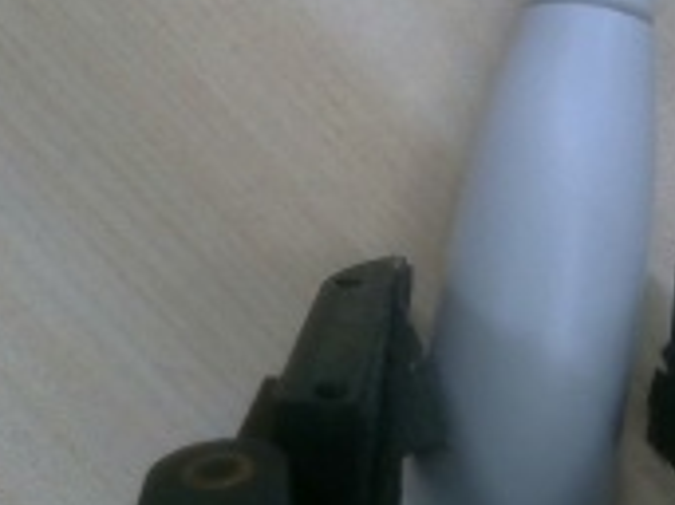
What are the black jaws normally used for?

Gripping objects

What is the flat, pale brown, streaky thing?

A wood-grain surface

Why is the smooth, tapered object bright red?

It isn't red; it's a pale bluish grey.

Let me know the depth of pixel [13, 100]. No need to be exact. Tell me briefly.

It's roughly 13 cm from the lens.

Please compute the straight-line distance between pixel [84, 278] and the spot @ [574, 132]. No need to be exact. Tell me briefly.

Somewhere around 7 cm.

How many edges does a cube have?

Twelve

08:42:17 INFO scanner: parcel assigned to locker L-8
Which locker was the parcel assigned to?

L-8

